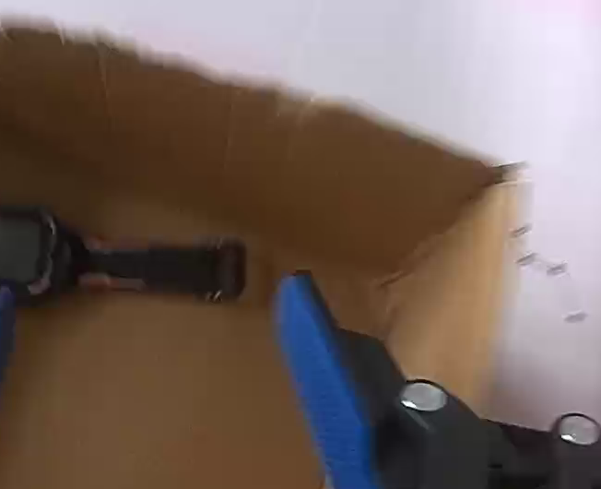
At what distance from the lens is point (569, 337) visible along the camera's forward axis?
268mm

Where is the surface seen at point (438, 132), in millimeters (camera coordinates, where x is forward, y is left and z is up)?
(298, -76, 57)

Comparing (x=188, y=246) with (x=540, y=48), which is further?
(x=540, y=48)

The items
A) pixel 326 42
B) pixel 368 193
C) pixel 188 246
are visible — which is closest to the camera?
pixel 368 193

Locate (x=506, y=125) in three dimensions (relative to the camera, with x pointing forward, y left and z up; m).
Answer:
(0.303, -0.119, 0.061)

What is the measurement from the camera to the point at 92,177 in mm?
248

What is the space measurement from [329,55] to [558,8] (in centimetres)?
17.2

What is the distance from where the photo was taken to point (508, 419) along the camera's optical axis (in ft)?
0.833

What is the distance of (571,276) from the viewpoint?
10.90 inches

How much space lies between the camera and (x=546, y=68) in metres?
0.317

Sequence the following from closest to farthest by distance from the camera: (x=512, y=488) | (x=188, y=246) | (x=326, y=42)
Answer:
1. (x=512, y=488)
2. (x=188, y=246)
3. (x=326, y=42)

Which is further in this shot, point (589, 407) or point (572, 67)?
point (572, 67)

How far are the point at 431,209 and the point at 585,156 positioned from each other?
15.8 cm

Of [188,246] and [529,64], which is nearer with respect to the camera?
[188,246]

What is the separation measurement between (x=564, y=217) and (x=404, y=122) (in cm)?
10.4

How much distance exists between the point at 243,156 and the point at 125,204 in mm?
76

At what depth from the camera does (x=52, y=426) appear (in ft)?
0.708

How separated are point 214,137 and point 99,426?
0.423ft

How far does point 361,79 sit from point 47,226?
18.3 centimetres

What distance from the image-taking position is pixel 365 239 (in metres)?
0.234

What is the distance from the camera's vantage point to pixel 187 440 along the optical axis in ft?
0.749

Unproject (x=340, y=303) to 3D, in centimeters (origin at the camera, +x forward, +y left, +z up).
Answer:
(25.7, -1.9, -2.6)

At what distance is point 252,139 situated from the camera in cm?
19.2
